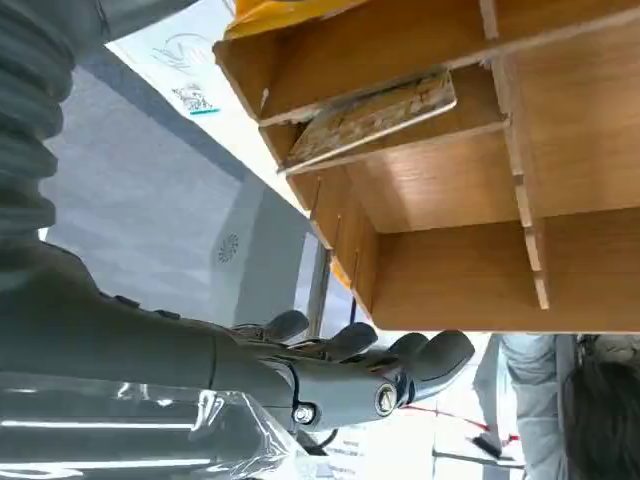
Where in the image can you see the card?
(374, 115)

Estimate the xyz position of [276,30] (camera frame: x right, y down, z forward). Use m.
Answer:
(-0.019, -0.091, 0.188)

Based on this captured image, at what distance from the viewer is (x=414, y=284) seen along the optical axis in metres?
0.24

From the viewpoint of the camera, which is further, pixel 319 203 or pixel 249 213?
pixel 249 213

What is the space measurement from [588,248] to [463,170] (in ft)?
0.23

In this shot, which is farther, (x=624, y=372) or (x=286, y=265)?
(x=286, y=265)

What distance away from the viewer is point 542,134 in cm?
18.7

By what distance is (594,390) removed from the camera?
62.5 cm

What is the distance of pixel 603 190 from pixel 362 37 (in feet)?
0.44

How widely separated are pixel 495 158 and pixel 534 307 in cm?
7.4

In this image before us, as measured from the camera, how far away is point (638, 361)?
0.64m

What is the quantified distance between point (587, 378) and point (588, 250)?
56.5 centimetres

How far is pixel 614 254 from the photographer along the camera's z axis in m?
0.19

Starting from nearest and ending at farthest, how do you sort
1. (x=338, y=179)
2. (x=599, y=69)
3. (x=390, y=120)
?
(x=390, y=120)
(x=599, y=69)
(x=338, y=179)

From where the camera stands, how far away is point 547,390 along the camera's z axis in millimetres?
695

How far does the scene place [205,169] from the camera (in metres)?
1.75

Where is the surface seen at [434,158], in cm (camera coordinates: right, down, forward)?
(5.7, -4.1, 21.3)

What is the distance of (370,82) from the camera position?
151 millimetres
